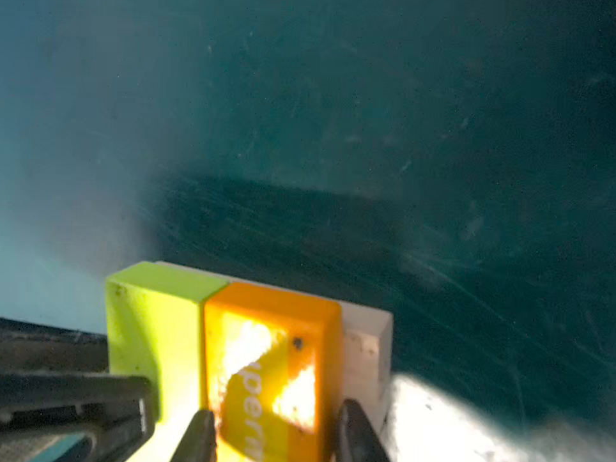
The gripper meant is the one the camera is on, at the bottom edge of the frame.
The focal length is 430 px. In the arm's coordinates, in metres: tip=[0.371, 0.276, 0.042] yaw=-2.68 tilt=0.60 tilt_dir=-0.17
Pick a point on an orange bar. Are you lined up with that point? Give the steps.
Orange bar: at (270, 331)
Going straight down, the gripper lands at: (258, 429)
Gap right in the picture ≈ 0.004 m
Gap up in the picture ≈ 0.023 m
Picture right, in the arm's axes = (cos(yaw), sin(yaw)) = (cos(-2.68), sin(-2.68)) = (-0.895, -0.445)
Picture up, in the arm's axes = (-sin(yaw), cos(yaw)) = (0.445, -0.895)
Move = gap right × picture right + gap up × picture up = 0.004 × (-0.895, -0.445) + 0.023 × (0.445, -0.895) = (0.007, -0.022) m
New position = tip + move = (0.371, 0.276) + (0.007, -0.022) = (0.378, 0.254) m
Length of the move = √(0.007² + (-0.022)²) = 0.023 m
Lined up (within 0.02 m)? 0.023 ≥ 0.02, so no
